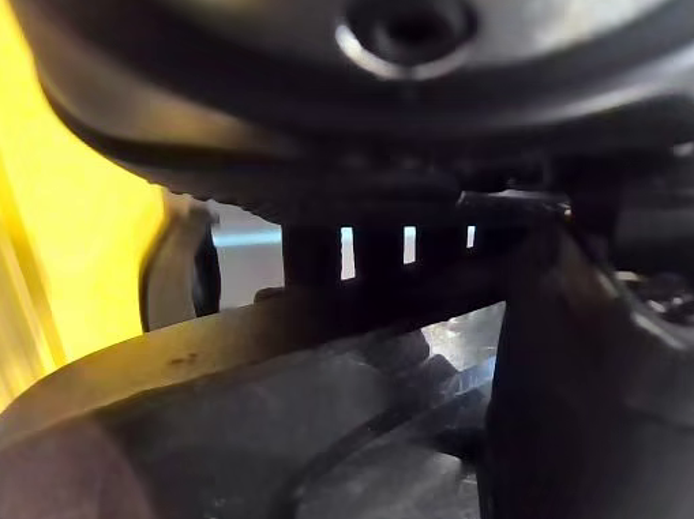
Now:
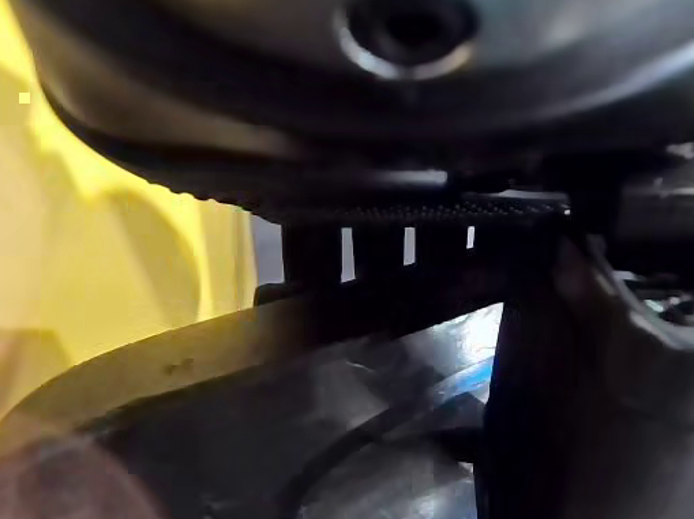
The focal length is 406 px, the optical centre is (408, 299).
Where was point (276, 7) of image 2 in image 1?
on the gripper
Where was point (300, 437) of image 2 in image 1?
moved
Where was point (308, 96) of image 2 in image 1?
on the gripper
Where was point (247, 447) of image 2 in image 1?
moved
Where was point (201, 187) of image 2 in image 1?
on the gripper
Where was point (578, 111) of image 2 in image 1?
on the gripper
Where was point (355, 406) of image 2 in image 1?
moved
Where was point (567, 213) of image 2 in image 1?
on the gripper
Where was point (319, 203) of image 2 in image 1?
on the gripper
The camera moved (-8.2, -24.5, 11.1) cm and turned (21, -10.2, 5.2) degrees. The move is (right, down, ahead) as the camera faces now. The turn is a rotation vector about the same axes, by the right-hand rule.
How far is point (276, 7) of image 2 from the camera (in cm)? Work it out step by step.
In image 1: it moves with the camera, so can't triangulate
Depth ≈ 3.8 cm
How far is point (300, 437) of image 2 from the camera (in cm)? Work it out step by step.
In image 1: it moved, so can't triangulate
Depth ≈ 7.2 cm
